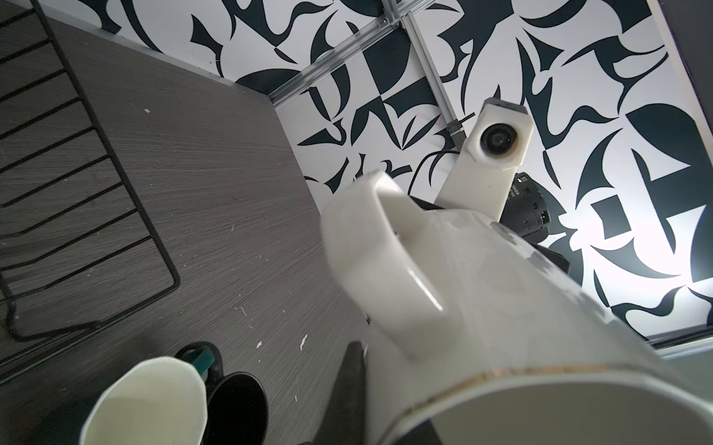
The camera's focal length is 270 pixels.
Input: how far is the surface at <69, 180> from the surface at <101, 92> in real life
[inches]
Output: 5.8 inches
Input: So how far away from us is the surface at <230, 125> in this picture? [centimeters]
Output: 60.8 centimeters
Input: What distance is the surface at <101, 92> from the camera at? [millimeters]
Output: 382 millimeters
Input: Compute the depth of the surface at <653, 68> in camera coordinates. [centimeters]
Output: 59.4 centimeters
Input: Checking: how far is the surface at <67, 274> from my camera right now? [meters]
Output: 0.286 meters
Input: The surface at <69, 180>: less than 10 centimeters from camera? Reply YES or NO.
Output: NO
